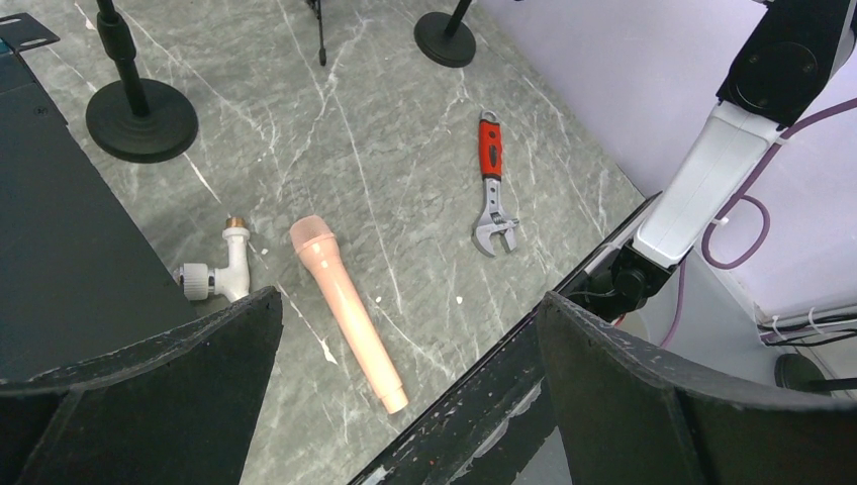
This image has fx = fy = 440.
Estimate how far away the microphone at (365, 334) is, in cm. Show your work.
Physical size ~ 23.1 cm
Endpoints: (302, 220), (405, 405)
Apparent size = sqrt((405 - 302)**2 + (405 - 220)**2) = 212 px
Depth = focal length * physical size / apparent size = 440 * 23.1 / 212 = 47.9 cm
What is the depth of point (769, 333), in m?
0.731
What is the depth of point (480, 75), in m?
0.740
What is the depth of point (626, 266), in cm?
52.7
